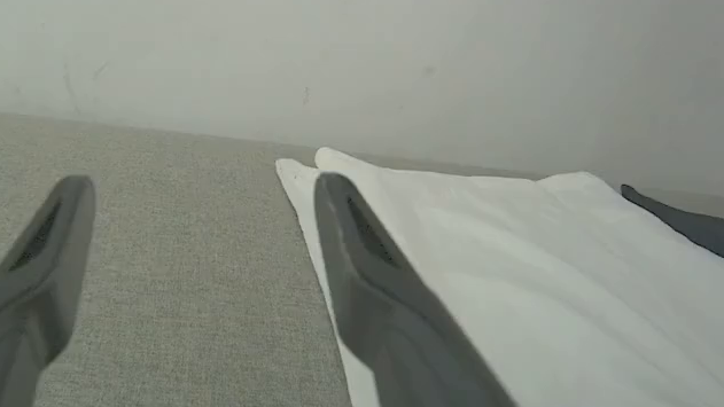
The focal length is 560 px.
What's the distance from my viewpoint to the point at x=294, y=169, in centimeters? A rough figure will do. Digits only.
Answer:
43
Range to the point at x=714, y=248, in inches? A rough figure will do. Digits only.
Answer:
19
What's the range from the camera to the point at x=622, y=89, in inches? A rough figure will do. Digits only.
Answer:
27
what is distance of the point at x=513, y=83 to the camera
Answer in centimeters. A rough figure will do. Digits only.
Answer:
64
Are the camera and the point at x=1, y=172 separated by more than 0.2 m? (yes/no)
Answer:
Yes
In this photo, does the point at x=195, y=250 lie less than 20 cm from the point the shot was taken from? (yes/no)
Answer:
No
